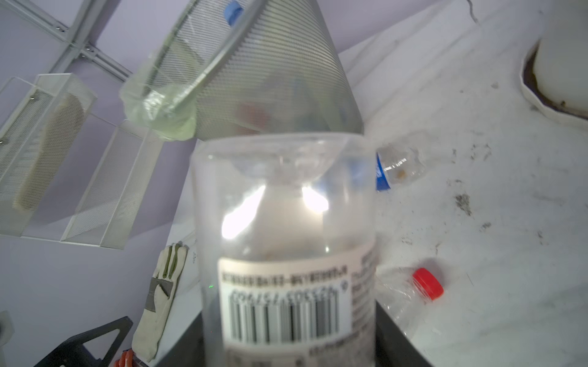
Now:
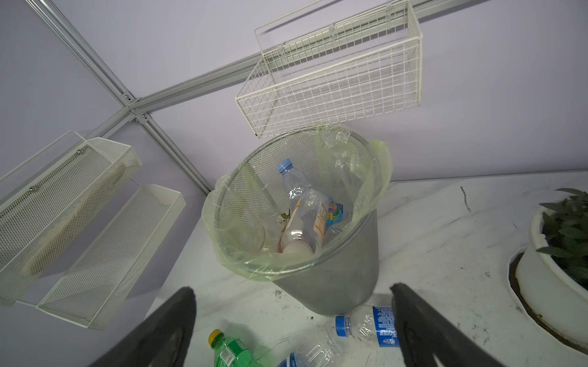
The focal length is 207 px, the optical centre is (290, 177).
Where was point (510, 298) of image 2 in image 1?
[523, 99]
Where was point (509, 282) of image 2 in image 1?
[523, 82]
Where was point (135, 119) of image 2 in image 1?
[82, 55]
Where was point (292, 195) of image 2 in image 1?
hidden
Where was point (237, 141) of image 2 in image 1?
hidden
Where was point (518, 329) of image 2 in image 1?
[529, 130]
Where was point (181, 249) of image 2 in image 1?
[184, 182]
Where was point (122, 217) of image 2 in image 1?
[109, 158]
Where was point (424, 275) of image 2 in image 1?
[416, 116]
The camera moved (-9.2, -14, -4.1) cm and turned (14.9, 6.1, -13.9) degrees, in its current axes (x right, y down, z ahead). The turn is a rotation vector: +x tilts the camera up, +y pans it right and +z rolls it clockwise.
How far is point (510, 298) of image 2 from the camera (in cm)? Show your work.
In image 1: (523, 99)
Lens distortion: small, but non-square pixels can throw off triangulation
Depth by eye ~ 35.2 cm
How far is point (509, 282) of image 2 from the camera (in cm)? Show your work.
In image 1: (523, 82)
Lens distortion: small, but non-square pixels can throw off triangulation
Depth by eye ~ 35.1 cm
